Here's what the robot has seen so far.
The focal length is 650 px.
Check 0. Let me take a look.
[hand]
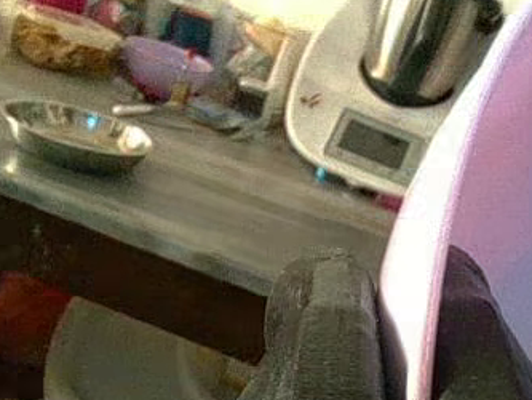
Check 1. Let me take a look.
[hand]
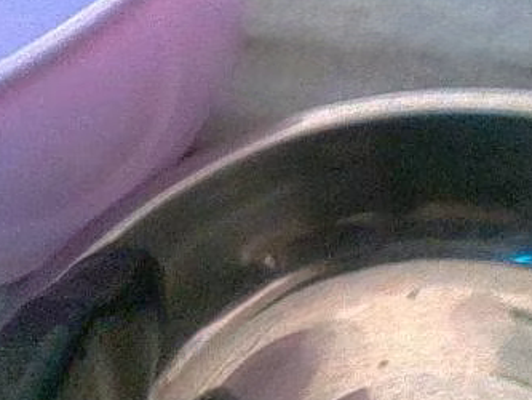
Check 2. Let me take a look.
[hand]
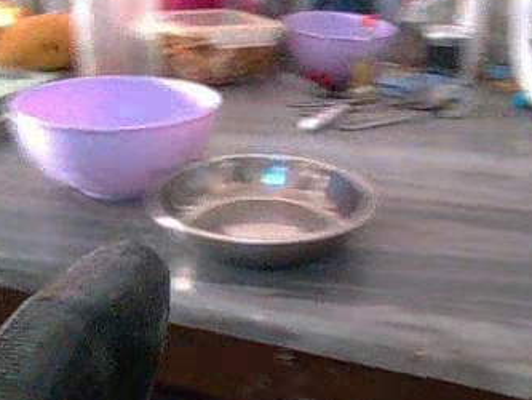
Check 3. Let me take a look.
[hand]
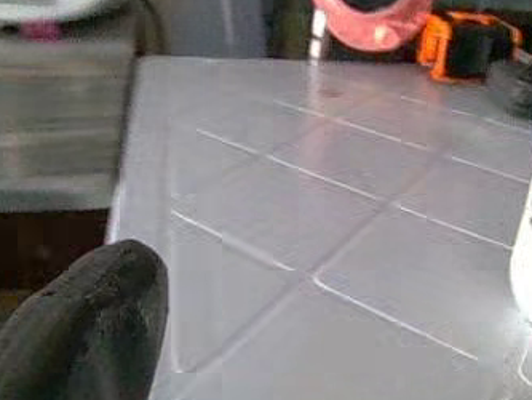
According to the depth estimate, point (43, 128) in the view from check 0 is 637 millimeters from the camera.
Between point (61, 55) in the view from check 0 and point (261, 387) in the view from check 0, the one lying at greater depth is point (61, 55) in the view from check 0.
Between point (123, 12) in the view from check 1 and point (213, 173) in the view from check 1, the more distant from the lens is point (213, 173) in the view from check 1.
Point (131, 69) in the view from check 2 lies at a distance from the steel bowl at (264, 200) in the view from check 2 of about 321 millimeters.
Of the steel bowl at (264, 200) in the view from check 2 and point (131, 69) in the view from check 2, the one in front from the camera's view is the steel bowl at (264, 200) in the view from check 2.
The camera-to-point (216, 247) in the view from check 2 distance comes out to 347 millimeters.
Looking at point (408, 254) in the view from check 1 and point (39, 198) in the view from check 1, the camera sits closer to point (39, 198) in the view from check 1.
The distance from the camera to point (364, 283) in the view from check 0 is 79 millimeters.
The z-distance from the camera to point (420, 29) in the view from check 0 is 870 millimeters.
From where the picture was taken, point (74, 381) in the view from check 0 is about 975 millimeters away.
